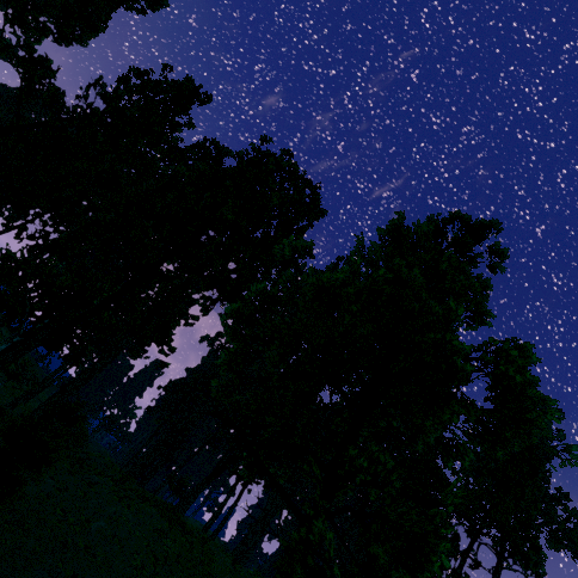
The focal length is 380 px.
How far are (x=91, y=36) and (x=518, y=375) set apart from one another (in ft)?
134

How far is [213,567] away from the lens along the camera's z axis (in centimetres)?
2723

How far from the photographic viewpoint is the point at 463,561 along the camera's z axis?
40951mm

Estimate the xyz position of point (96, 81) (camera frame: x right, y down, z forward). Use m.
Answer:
(-14.04, -15.33, 26.75)

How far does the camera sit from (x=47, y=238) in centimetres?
5388

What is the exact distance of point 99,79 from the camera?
27287 millimetres

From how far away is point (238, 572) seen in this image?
30.4m

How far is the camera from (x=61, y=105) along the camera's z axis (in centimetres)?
2934

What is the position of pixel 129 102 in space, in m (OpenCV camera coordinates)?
(-12.55, -14.99, 29.06)

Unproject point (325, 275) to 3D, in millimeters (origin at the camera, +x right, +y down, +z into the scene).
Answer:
(768, -357, 7906)

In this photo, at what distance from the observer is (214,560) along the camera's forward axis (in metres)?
27.9

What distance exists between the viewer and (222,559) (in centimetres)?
3011

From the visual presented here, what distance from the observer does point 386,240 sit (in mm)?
14079
